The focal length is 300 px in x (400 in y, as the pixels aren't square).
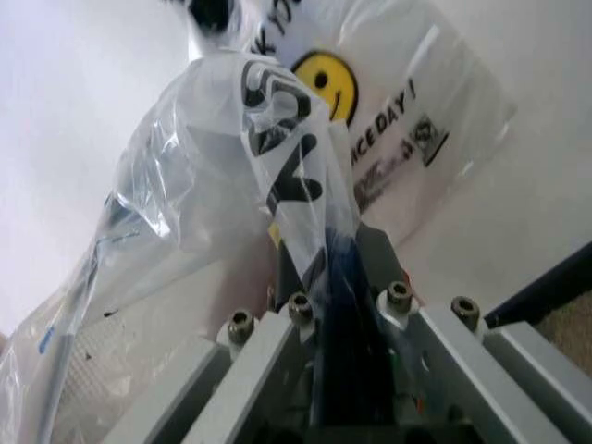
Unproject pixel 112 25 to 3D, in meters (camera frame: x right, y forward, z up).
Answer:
(-0.224, 0.369, 0.184)

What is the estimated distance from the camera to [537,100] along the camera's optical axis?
32.8 cm

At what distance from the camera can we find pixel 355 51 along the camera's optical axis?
32.8cm

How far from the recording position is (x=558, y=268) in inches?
15.91

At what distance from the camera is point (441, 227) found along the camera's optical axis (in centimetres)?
40.9

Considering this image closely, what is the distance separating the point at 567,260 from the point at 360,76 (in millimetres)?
339

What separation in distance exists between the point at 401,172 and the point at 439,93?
0.080 m

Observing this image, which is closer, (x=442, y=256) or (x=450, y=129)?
(x=450, y=129)

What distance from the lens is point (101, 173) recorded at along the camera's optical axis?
1.521ft

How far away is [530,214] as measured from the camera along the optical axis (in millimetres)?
381

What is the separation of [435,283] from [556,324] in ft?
0.539

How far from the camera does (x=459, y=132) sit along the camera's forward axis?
0.349m

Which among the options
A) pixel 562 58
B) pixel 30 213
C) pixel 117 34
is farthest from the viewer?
pixel 30 213

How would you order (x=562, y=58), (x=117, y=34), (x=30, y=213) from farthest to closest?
(x=30, y=213) > (x=117, y=34) > (x=562, y=58)

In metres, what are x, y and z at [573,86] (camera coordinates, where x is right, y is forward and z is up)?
(0.300, 0.318, 0.109)

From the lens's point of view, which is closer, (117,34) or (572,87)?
(572,87)

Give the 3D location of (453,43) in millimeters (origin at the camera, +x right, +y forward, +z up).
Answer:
(170, 316, 143)

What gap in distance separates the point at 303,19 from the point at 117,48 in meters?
0.242

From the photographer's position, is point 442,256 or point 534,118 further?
point 442,256

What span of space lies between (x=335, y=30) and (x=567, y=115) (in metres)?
0.267

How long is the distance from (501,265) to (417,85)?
0.238 m

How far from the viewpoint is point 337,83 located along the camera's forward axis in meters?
0.347

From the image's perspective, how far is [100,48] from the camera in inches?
15.07
